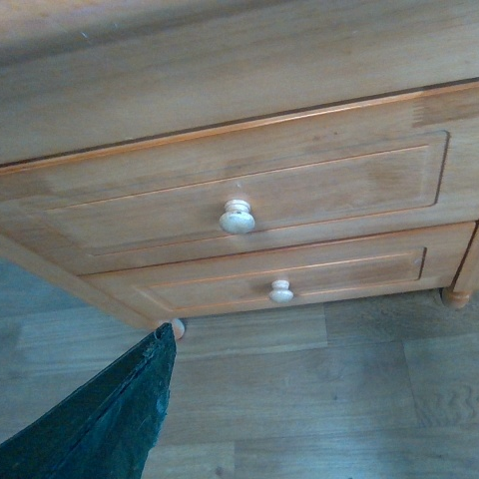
(1) Estimate the left/right move needed to align the gripper with the round knob at 238,222. In inches, please.
Solution: left by 1.9 inches
(2) How far past the fingertips, in the pointing direction, is the round knob at 238,222 in inches?
Solution: 6.7 inches
